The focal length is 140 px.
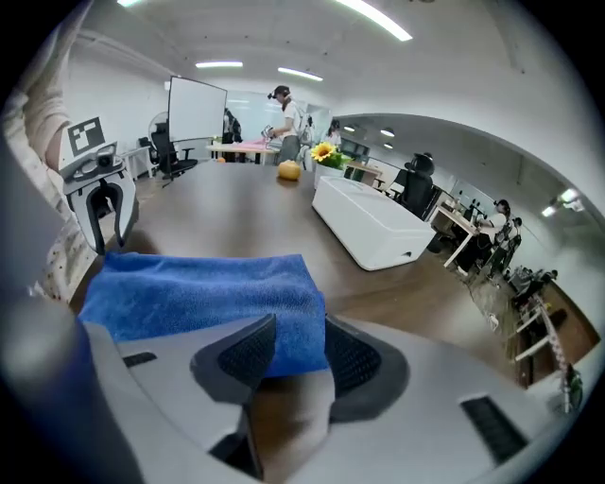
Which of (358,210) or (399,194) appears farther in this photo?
(399,194)

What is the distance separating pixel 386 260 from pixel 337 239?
10.4 centimetres

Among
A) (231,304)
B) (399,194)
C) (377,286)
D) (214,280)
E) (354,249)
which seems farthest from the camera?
(399,194)

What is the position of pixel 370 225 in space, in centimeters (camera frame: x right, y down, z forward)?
(11.1, -3.4, 21.8)

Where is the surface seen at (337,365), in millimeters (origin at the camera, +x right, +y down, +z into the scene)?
(23, 79, 77)

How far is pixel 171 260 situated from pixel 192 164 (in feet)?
8.763

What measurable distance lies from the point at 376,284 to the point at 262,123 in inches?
201.45

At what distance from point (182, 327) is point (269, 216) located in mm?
254

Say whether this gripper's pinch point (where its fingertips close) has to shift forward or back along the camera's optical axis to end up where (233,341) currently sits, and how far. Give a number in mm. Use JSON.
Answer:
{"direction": "back", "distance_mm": 47}

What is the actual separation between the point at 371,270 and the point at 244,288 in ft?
0.687

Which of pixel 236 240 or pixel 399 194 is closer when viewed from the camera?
pixel 236 240

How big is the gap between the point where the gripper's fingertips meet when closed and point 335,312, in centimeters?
8.3

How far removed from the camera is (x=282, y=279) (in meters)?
0.171

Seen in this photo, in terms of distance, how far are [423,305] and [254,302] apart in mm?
271

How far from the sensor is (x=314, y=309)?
14.6cm

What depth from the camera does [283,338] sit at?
120mm

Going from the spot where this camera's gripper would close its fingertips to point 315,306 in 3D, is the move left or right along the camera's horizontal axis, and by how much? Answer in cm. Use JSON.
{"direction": "right", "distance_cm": 2.2}

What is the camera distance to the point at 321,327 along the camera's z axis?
134 millimetres

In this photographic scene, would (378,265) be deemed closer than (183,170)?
Yes

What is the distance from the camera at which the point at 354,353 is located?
6.5cm

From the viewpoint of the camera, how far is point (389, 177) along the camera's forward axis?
2.396 m

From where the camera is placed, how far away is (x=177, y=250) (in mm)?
181

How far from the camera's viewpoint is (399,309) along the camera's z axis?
0.184 meters

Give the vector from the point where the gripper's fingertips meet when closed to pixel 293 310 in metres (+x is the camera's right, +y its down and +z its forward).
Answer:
(-0.002, 0.014, 0.036)

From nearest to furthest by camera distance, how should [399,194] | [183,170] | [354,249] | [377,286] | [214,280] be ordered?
[214,280]
[377,286]
[354,249]
[183,170]
[399,194]

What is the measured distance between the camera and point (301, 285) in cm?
16.3

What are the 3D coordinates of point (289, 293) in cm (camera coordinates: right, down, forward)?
(-1.3, 5.2, 15.2)
